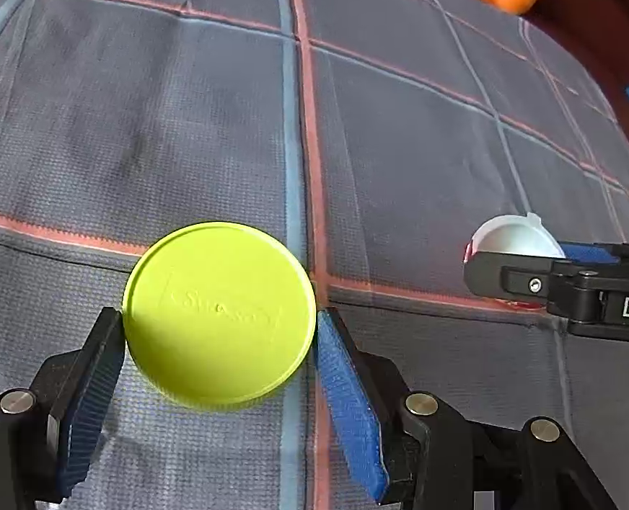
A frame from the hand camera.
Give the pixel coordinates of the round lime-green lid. 218,313
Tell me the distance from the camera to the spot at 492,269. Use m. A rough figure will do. 0.18 m
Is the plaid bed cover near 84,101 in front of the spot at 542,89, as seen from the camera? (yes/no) Yes
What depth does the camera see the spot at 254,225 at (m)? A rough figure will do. 0.18 m
